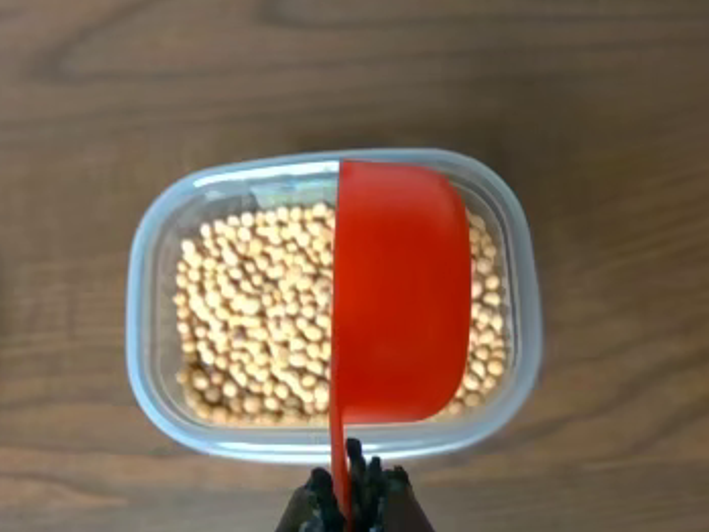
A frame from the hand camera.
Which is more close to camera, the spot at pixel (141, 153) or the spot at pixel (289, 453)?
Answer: the spot at pixel (289, 453)
